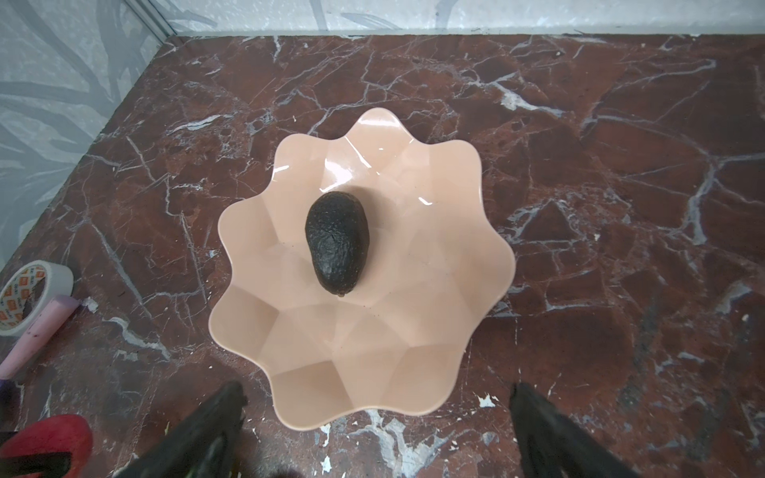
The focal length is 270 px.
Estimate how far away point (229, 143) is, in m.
0.398
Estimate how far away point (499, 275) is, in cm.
18.7
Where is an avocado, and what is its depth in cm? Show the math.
Pixel: (336, 221)
Endpoints: (327, 192), (351, 289)
Size in the image = √((351 - 327)² + (289 - 192)²) = 100 px
True size ≈ 8.7 cm
Depth = focal length · true size / size in the image = 270 · 8.7 / 100 = 23.5 cm
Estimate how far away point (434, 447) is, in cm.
21.5
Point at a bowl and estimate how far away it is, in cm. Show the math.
Pixel: (367, 349)
Endpoints: (209, 322), (494, 230)
Size in the image = √((494 - 209)² + (322 - 230)²) = 299 px
True size ≈ 23.8 cm
Depth = focal length · true size / size in the image = 270 · 23.8 / 299 = 21.5 cm
